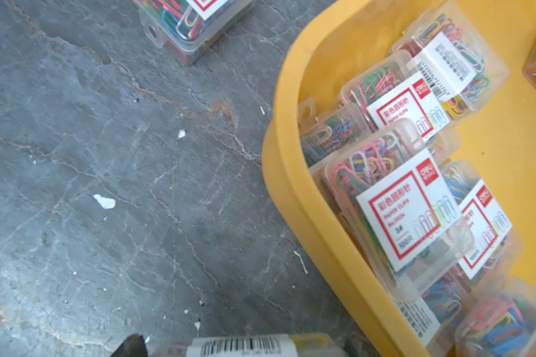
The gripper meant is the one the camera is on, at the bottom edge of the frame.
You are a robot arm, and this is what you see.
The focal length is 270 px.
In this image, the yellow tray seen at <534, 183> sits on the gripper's right.
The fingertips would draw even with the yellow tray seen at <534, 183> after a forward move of 13.6 centimeters.
